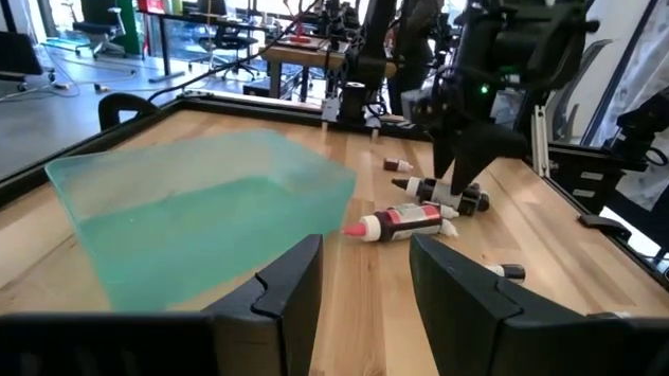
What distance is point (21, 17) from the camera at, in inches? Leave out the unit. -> 128.4
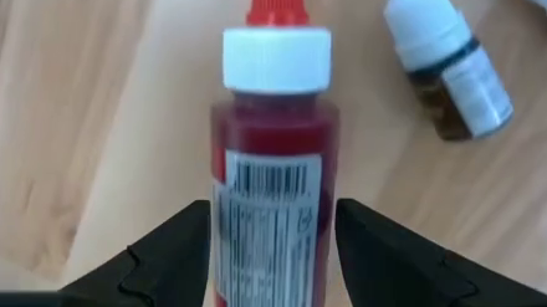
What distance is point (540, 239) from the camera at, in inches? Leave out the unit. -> 5.4
